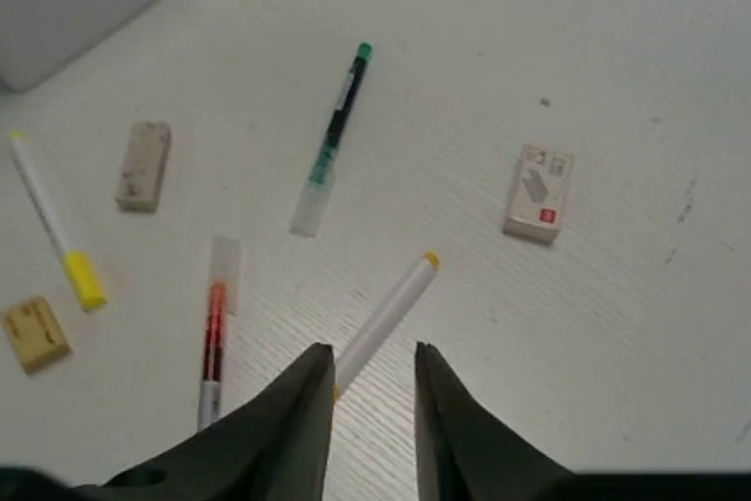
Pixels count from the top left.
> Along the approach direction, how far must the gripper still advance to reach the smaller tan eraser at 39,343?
3.9 in.
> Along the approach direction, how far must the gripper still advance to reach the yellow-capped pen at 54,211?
6.9 in.
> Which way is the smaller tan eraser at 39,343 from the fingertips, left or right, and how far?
Left by 6.8 in.
